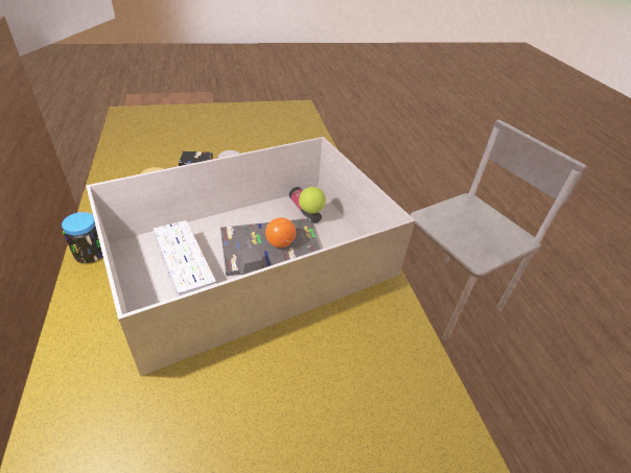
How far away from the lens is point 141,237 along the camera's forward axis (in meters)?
1.041

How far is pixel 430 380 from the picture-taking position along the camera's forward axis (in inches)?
31.74

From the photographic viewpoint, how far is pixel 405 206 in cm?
273.9

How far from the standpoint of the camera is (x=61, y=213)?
1640mm

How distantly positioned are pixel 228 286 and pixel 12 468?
0.421 metres

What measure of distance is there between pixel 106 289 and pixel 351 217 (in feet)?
2.027

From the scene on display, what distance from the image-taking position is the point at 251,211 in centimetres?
115.0

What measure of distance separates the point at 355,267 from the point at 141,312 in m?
0.433

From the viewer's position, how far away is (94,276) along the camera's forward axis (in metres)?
0.940

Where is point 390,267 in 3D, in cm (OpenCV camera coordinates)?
(17.3, 7.2, 96.8)

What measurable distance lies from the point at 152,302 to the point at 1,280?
1.920 feet

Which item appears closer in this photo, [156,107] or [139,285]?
[139,285]

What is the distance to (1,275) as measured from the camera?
3.803ft

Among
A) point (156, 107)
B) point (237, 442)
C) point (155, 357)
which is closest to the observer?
point (237, 442)

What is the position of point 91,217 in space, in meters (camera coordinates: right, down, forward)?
(-0.502, -0.042, 0.934)

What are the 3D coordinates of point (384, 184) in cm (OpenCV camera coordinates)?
(48.5, -36.4, 291.5)

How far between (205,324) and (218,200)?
426 mm

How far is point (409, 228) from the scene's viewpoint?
0.904 meters

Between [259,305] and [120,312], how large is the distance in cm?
25.1

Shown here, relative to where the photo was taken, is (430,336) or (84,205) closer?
(430,336)

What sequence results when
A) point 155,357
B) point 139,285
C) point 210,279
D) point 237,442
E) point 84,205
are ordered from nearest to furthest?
point 237,442
point 155,357
point 210,279
point 139,285
point 84,205

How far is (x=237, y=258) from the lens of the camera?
0.947m

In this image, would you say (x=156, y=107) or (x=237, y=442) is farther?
(x=156, y=107)
